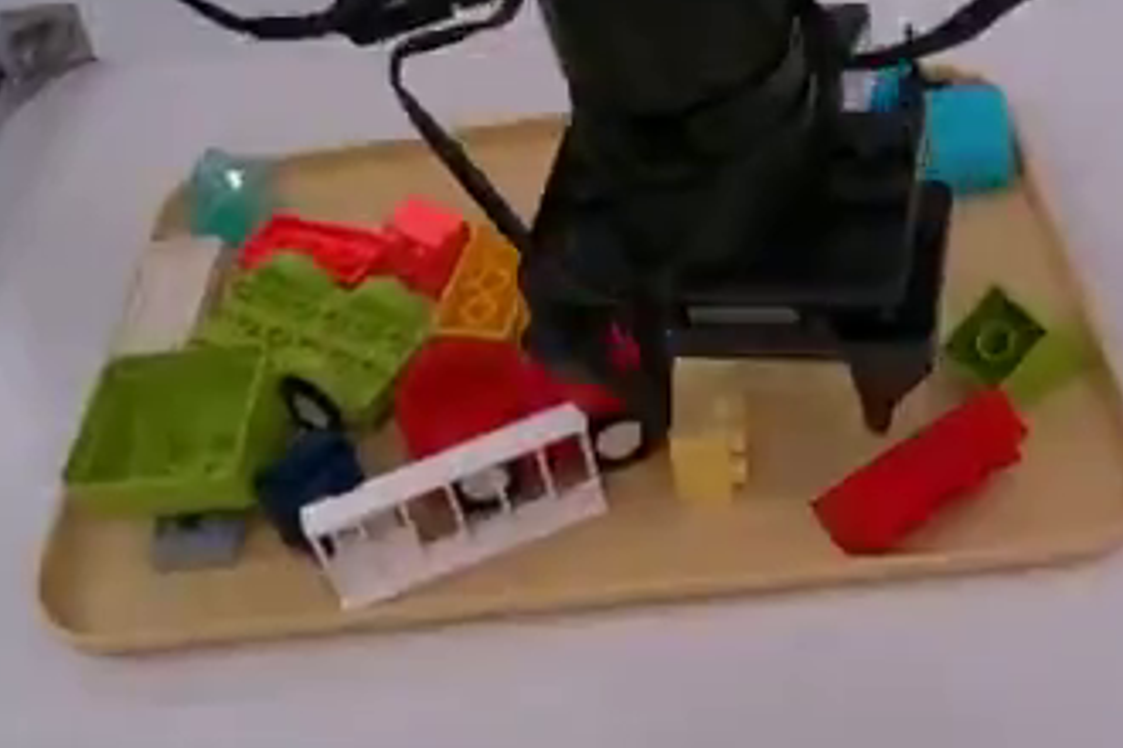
Direction check: does moving the green box located at (182, 426) to the wooden tray located at (1073, 501) mean going left or right in the image?
Answer: Right.
From this view, does the green box located at (182, 426) appear wider than 1.7 inches? True or false?
Answer: True.
